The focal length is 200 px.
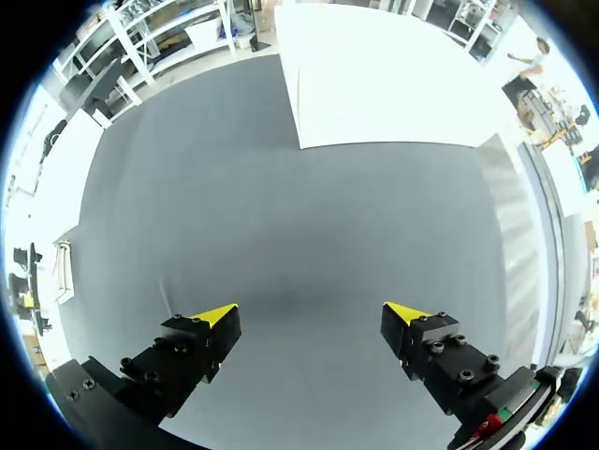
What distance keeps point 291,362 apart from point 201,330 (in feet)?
0.57

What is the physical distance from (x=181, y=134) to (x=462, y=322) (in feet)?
1.82

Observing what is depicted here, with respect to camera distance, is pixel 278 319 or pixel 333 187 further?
pixel 333 187

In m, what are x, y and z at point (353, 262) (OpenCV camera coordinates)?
(0.051, 0.035, 0.227)

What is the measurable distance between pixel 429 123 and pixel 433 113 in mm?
23

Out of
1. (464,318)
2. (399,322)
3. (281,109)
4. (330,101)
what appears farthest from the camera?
(281,109)

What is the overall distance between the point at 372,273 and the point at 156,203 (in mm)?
325

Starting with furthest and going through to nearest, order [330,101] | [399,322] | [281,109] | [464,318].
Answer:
[281,109], [464,318], [330,101], [399,322]

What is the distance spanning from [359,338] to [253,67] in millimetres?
527

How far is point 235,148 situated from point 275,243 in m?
0.15

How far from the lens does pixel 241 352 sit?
7.87 inches

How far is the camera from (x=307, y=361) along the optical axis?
200 mm

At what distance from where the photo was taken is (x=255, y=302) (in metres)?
0.21

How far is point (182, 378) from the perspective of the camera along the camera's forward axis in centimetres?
4.4

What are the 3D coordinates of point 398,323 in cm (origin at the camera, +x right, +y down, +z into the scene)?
(4.4, 4.6, 8.5)

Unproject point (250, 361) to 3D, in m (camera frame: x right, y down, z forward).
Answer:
(-0.073, 0.158, 0.198)

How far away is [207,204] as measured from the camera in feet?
0.78

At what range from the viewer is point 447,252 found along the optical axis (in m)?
0.23

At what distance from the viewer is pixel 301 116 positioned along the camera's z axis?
8.01 inches

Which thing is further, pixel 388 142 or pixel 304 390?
pixel 388 142

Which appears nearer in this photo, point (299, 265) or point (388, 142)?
point (299, 265)

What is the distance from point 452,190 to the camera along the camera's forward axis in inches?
9.90

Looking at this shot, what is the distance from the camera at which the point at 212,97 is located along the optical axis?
286 millimetres
